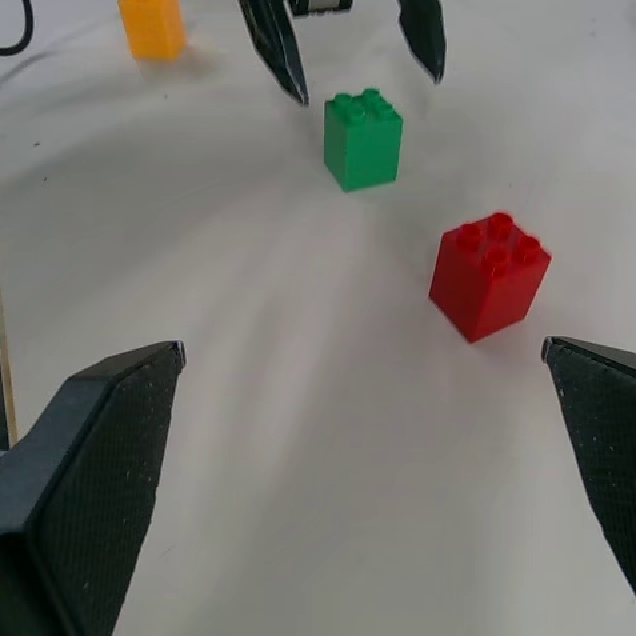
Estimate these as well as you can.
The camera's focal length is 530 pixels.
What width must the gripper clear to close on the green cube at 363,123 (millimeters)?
The true width of the green cube at 363,123 is 41 mm.
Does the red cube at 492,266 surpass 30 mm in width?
Yes.
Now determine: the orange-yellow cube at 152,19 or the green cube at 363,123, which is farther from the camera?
Between the orange-yellow cube at 152,19 and the green cube at 363,123, the more distant from the lens is the orange-yellow cube.
